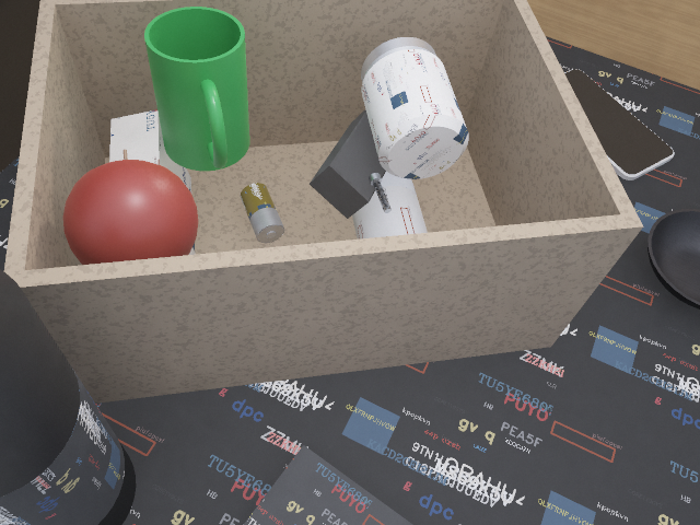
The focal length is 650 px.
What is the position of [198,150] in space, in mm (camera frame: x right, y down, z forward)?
(-116, -86, 499)

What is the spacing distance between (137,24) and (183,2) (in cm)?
4.2

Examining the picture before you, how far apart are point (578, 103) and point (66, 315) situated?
373mm

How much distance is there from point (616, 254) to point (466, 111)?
0.890 ft

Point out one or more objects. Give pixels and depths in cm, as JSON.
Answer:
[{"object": "block", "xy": [350, 168], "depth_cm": 50.2}, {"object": "jar", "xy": [411, 109], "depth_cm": 47.3}, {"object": "battery", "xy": [261, 212], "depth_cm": 57.1}]

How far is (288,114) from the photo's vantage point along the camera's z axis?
2.031 feet

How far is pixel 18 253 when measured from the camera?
0.364m

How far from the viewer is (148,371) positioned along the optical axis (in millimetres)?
463

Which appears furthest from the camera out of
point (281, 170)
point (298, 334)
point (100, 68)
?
point (281, 170)

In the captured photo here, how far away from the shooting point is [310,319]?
17.35 inches

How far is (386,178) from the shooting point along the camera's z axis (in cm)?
56.0

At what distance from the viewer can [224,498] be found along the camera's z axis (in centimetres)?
46.4

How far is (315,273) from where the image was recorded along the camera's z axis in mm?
393

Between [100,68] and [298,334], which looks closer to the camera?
[298,334]

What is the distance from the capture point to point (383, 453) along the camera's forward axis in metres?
0.492

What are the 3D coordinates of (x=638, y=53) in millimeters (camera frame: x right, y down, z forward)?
(374, -272, 855)

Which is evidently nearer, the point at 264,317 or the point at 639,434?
the point at 264,317

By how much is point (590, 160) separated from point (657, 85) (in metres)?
0.386
